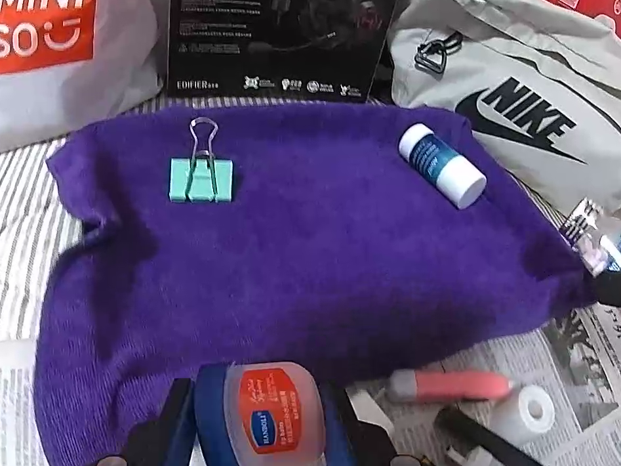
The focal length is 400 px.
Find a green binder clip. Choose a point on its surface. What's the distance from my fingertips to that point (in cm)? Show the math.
Where the fingertips would meet: at (256, 393), depth: about 13.1 cm
Green binder clip: at (191, 182), depth: about 25.7 cm
Ahead = object depth - fingertip depth = 25.7 - 13.1 = 12.6 cm
Right of the fingertips: about -4.3 cm
Down from the fingertips: about -10.4 cm
Straight-line distance = sqrt(ahead^2 + right^2 + down^2) = sqrt(12.6^2 + (-4.3)^2 + (-10.4)^2) = 16.9 cm
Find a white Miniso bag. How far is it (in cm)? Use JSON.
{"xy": [31, 31], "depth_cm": 19.7}
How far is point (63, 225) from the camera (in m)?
0.246
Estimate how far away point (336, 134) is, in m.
0.317
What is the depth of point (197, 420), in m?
0.101
